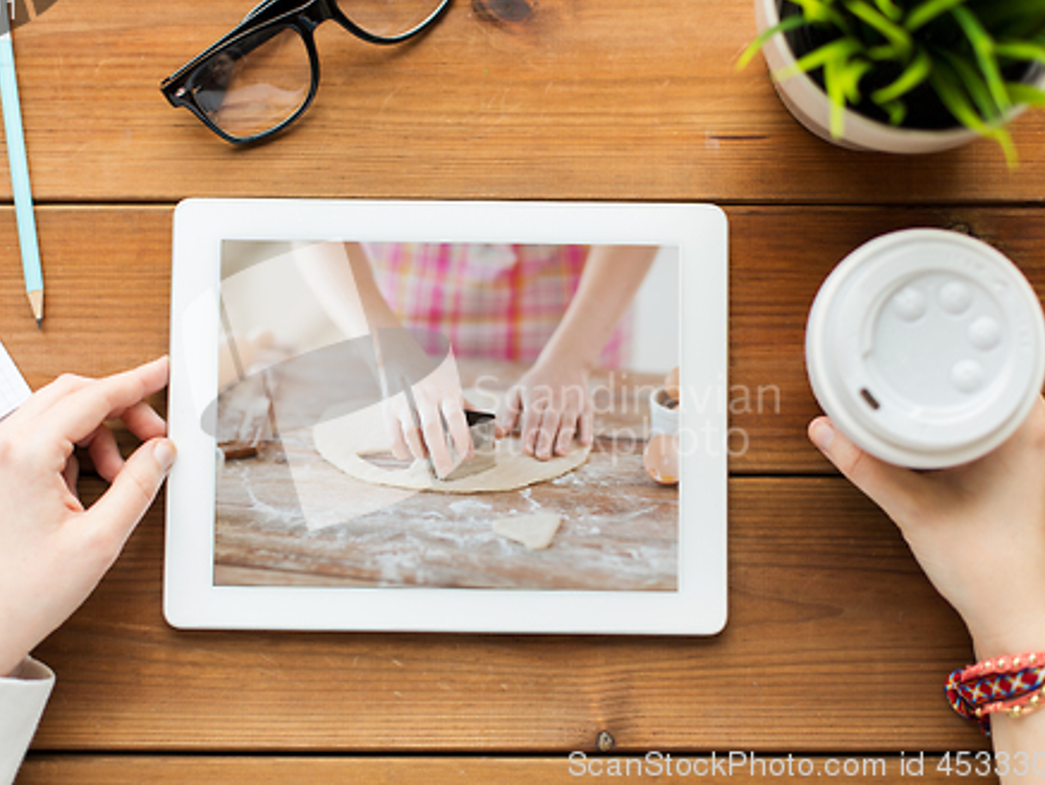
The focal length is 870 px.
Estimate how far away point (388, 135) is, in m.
0.383
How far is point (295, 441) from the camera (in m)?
0.376
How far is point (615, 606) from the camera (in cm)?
37.0
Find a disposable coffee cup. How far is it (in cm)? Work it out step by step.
Pixel: (926, 348)
Edges: (811, 312), (1041, 384)
Size in pixels = sqrt((1041 - 811)^2 + (384 - 312)^2) = 241 px
True size ≈ 8.9 cm
Distance from the camera = focal length * true size / size in pixels = 870 * 8.9 / 241 = 32.1 cm
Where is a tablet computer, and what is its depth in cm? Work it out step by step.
Pixel: (462, 396)
Edges: (170, 415), (725, 420)
Size in pixels = sqrt((725 - 170)^2 + (420 - 415)^2) = 555 px
True size ≈ 23.8 cm
Distance from the camera = focal length * true size / size in pixels = 870 * 23.8 / 555 = 37.3 cm
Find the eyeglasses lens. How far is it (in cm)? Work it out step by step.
Pixel: (254, 82)
Edges: (204, 111), (307, 53)
Size in pixels = sqrt((307 - 204)^2 + (111 - 53)^2) = 118 px
True size ≈ 5.1 cm
Distance from the camera = focal length * true size / size in pixels = 870 * 5.1 / 118 = 37.6 cm
